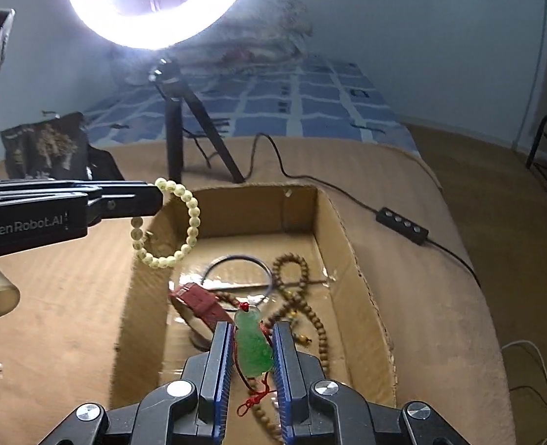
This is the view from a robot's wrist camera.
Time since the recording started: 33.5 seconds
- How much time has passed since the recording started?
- 33.5 seconds
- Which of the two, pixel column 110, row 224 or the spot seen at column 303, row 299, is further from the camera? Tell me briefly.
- Pixel column 110, row 224.
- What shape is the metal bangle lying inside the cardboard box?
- Round, like a ring
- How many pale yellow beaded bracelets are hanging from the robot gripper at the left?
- One
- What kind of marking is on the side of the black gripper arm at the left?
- White lettering
